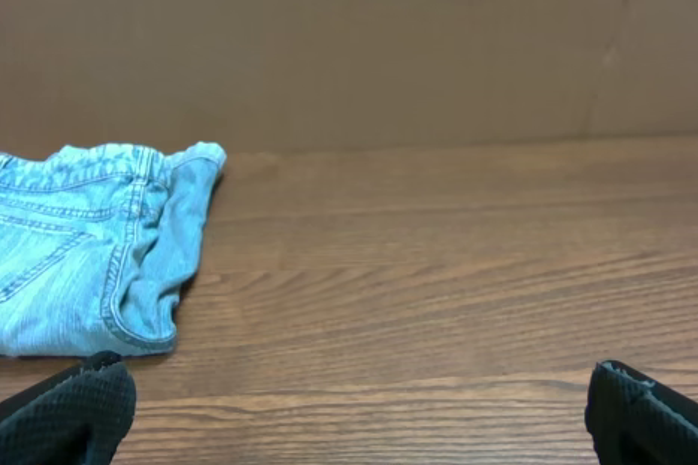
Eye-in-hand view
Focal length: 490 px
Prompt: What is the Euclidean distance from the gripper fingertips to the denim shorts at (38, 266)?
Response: 34.3 cm

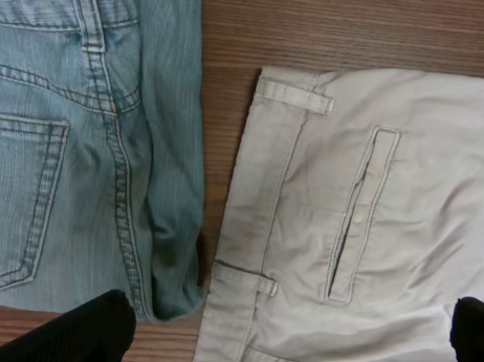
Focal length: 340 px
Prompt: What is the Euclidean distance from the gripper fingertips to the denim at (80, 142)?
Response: 20.0 cm

